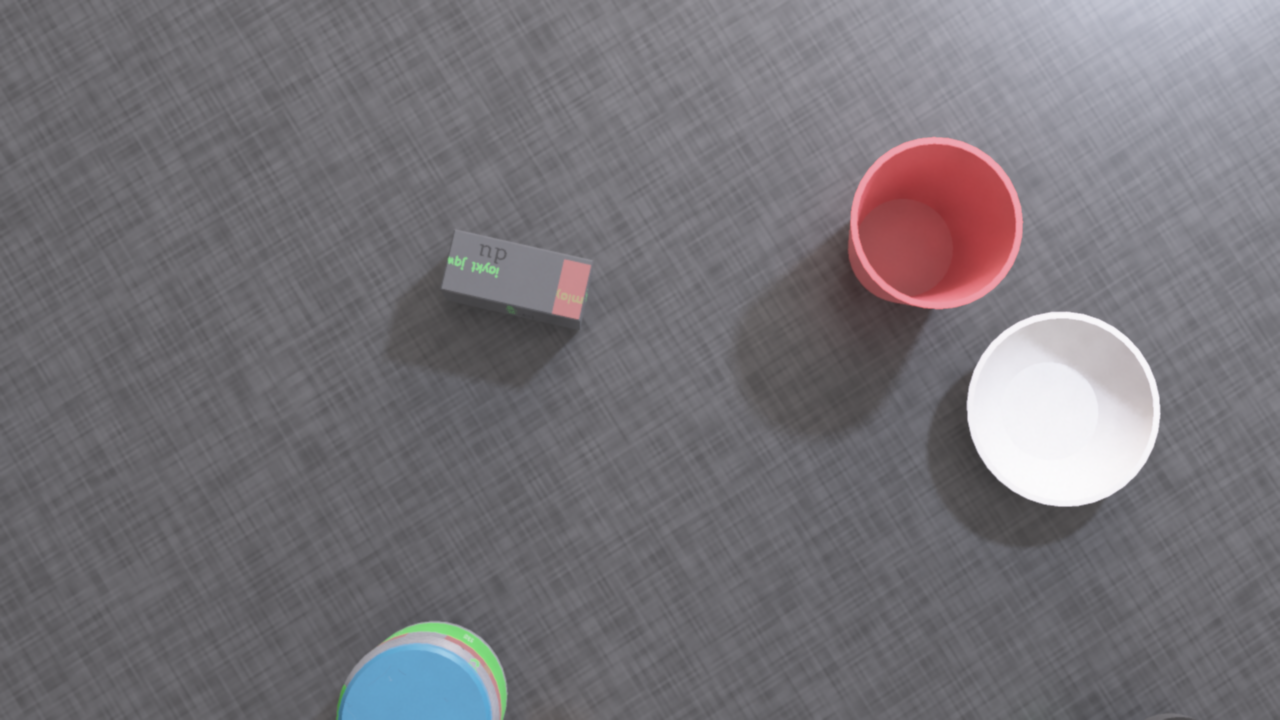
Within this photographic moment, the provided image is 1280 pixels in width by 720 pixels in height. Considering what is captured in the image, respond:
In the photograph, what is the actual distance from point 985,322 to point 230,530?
1.376 feet

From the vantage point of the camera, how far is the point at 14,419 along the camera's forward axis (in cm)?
89.5

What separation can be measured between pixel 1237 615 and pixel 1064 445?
13.0cm

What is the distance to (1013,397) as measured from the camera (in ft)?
2.990

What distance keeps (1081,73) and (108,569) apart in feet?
1.931

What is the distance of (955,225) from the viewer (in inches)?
35.73

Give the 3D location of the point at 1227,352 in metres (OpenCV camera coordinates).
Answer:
(0.320, -0.004, 0.922)

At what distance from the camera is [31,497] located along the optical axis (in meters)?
0.892

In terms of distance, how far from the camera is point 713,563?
90.2cm

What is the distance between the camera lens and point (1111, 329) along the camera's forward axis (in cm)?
88.9

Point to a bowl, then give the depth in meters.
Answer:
[1063, 409], 0.912 meters

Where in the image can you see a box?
(517, 279)

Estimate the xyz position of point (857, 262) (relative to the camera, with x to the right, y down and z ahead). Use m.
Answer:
(0.110, -0.049, 0.857)

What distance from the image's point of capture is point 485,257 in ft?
2.828

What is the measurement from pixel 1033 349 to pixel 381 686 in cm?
38.7

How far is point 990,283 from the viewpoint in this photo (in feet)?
2.724
